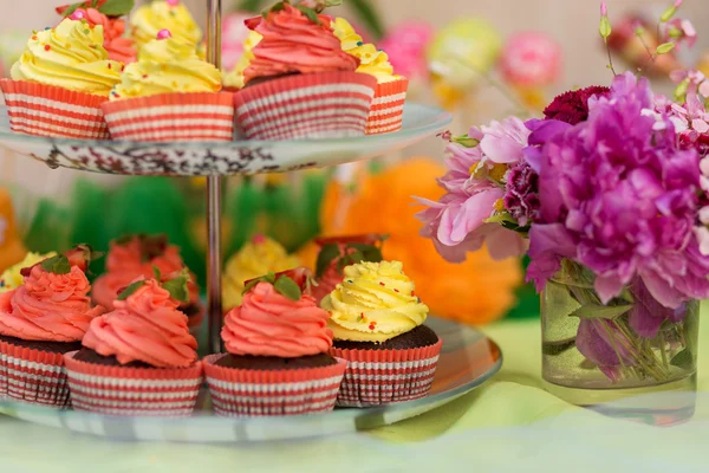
[request] please estimate depth for the brown cupcake wrapper at pixel (134, 389)
Reply in plain English.
[reply] Close to 78.2 centimetres.
[request] How far away does the glass vase sit from the point where this was shot? Reply in plain English.
[reply] Maybe 83.2 centimetres.
[request] I'm wondering whether the glass vase is less wide than 4 centimetres. Answer yes or no.
[reply] No.
[request] Is the breadth of the red frosting swirl at pixel (144, 330) smaller than 10 centimetres? Answer yes or no.
[reply] Yes.
[request] From the image, estimate how long the brown cupcake wrapper at pixel (134, 389) really is. Reply in plain English.
[reply] It's about 6.7 centimetres long.
[request] How wide must the gripper open to fit around the cupcake at pixel (274, 352)? Reply in plain English.
[reply] The cupcake at pixel (274, 352): about 6.5 centimetres.
[request] Give me the longest visible dimension of the red and white striped paper liner at pixel (272, 389). Reply in plain English.
[reply] It measures roughly 6.6 centimetres.
